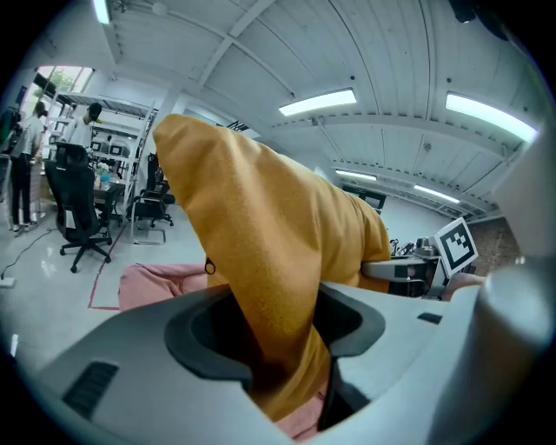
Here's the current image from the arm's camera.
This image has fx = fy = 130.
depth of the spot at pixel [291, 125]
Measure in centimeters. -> 256.9 cm
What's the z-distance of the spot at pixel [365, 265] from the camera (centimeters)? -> 17.6 cm
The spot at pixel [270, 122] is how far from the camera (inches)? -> 109.1 in
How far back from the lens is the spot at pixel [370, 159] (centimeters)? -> 276.2 cm
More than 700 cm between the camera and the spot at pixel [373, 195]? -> no
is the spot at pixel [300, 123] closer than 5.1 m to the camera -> yes
